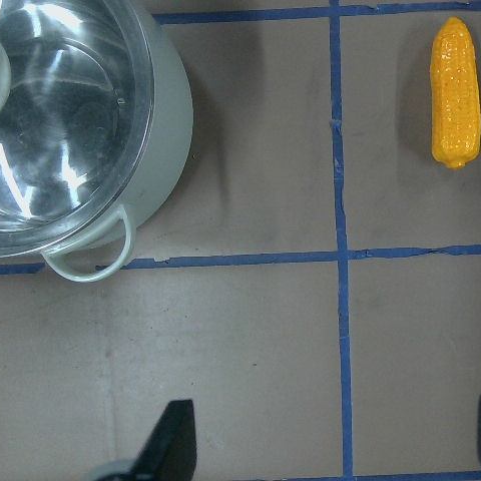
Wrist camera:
### Compute the x-y correction (tool frame, no approach) needed to point the gripper at the corn @ 455,89. Report lengths in centimeters. Roughly is fine.
right: 13 cm; up: 17 cm

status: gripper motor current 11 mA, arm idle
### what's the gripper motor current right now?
the gripper motor current is 11 mA.

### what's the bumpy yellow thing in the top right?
it looks like a toy ear of corn.

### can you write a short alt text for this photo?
a pot with a clear lid and a yellow corn cob on a surface marked with blue tape, seen from above.

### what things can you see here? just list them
lidded pot, corn cob, blue tape lines

### After going 20 cm forward, am I still short of the corn @ 455,89? Reply YES or NO.
YES

